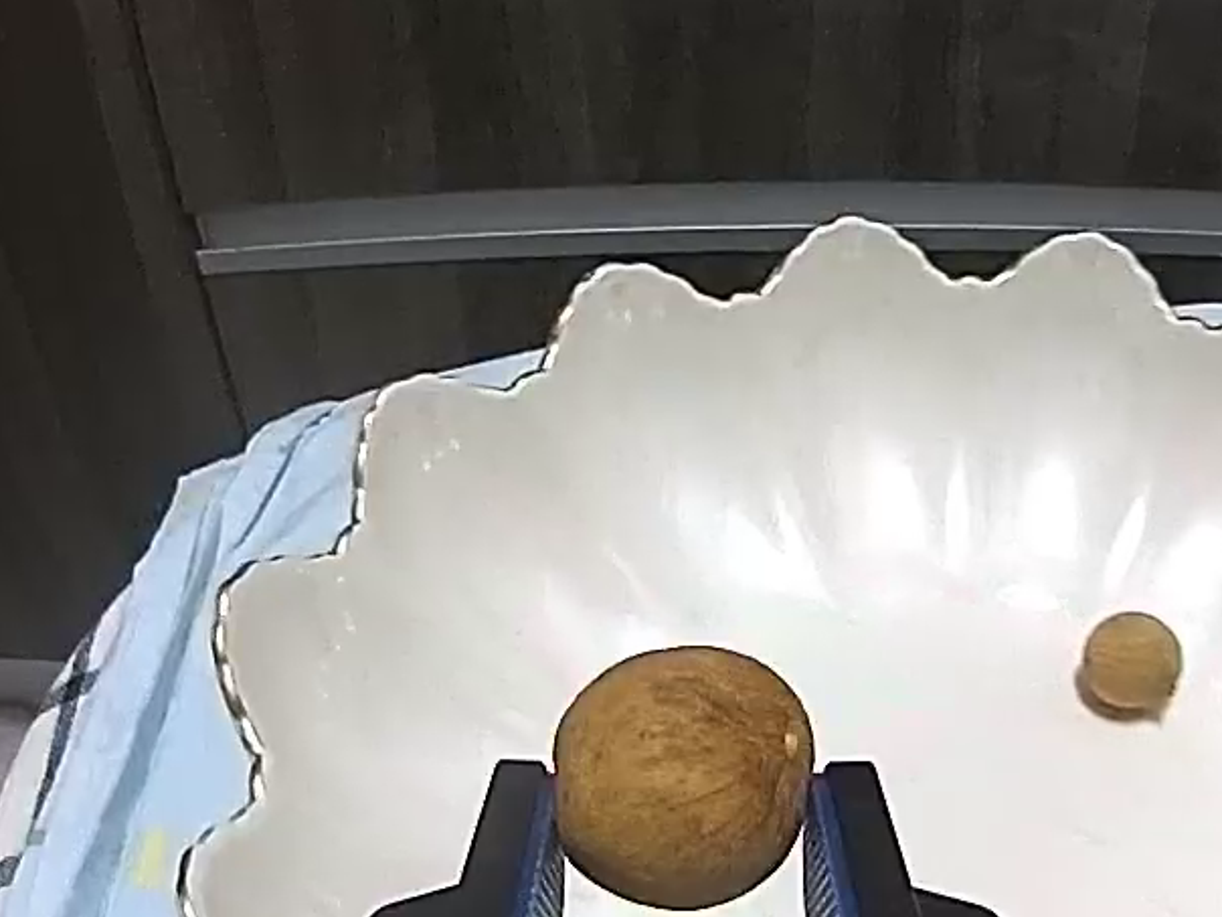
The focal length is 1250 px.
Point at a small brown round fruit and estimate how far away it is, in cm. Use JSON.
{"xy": [678, 756], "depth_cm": 11.2}
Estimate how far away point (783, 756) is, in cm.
11.5
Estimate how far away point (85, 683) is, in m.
0.288
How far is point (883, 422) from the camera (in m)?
0.308
